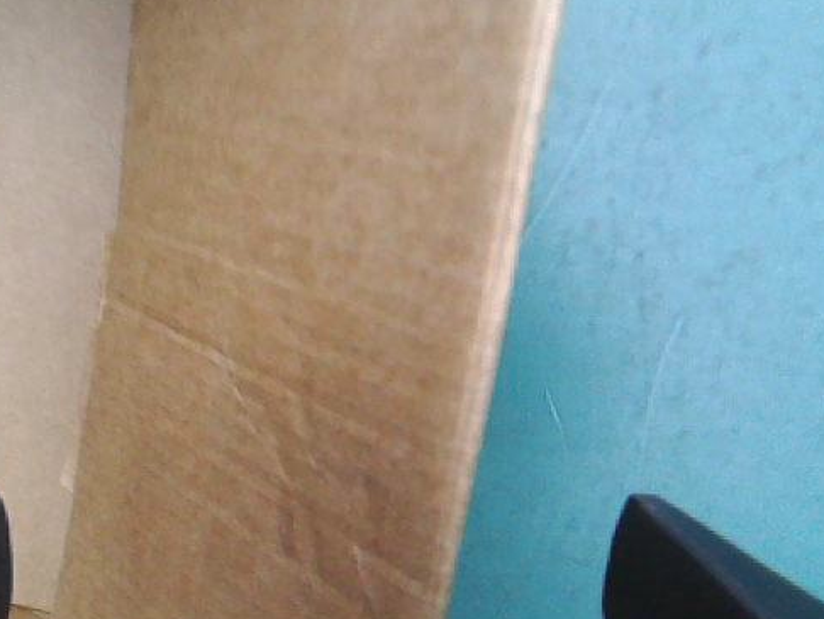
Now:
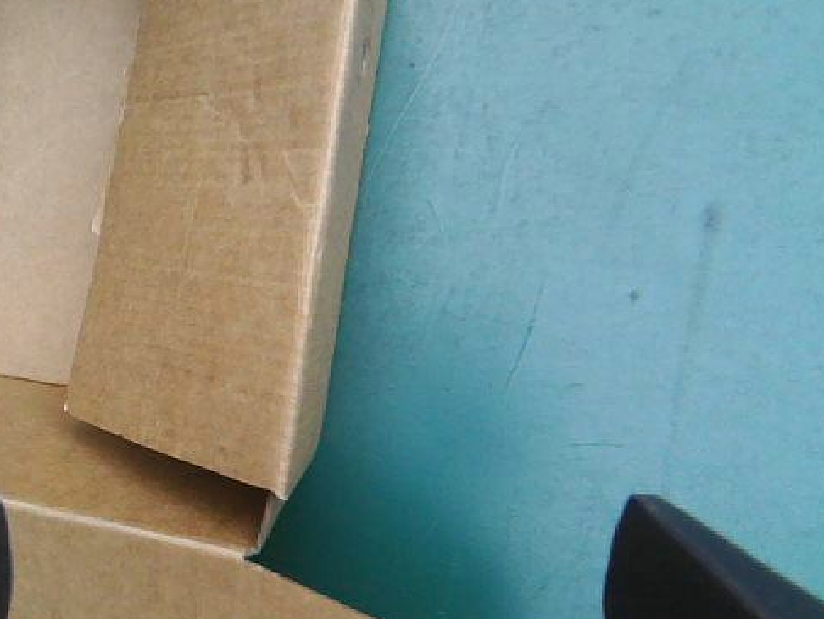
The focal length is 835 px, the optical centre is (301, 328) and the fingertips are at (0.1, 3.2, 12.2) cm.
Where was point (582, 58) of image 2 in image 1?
[798, 186]
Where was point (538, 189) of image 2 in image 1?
[711, 385]
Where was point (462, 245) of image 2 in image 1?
[589, 459]
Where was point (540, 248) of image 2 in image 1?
[707, 471]
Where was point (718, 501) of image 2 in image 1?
out of view
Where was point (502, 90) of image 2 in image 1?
[669, 231]
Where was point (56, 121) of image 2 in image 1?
[6, 248]
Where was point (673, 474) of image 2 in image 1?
out of view
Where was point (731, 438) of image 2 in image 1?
out of view
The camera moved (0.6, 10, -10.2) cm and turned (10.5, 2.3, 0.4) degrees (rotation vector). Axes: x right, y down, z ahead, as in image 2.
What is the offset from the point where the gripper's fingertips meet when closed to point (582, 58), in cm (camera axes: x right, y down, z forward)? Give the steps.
Match in image 1: (798, 186)
Lens distortion: small
Corrected for the turn = (798, 186) rotated by (-10.5, -2.3, -0.4) degrees = (747, 339)
Shift in y = 339 - 58 = 281 px
Pixels from centre = 339 - 328 = 11 px
Depth = (focal length × move down - pixels from centre × move ahead) / shift = (835 × 10 - 11 × (-10.2)) / 281 = (8350 - (-112.2)) / 281 = 8462.2 / 281 = 30.1 cm
Right of the camera ≈ 10.0 cm
Down from the camera ≈ -9.6 cm
From the fingertips = (right, down, depth) - fingertips = (10.0, -9.6, 30.1) - (0.1, 3.2, 12.2) = (9.9, -12.8, 17.9) cm
Between the fingers? no
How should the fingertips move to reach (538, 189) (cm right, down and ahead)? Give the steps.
Match in image 1: (711, 385)
Lens distortion: small
Corrected for the turn = (711, 385) rotated by (-10.5, -2.3, -0.4) degrees = (682, 537)
Shift in y = 537 - 189 = 348 px
Pixels from centre = 537 - 328 = 209 px
Depth = (focal length × move down - pixels from centre × move ahead) / shift = (835 × 10 - 209 × (-10.2)) / 348 = (8350 - (-2131.8)) / 348 = 10481.8 / 348 = 30.1 cm
Right of the camera = (x - centre x) × depth / focal length = (538 - 301) × 30.1 / 835 = 8.5 cm
Down from the camera = (y - centre y) × depth / focal length = (189 - 328) × 30.1 / 835 = -5.0 cm
From the fingertips = (right, down, depth) - fingertips = (8.5, -5.0, 30.1) - (0.1, 3.2, 12.2) = (8.4, -8.2, 17.9) cm
Between the fingers? no
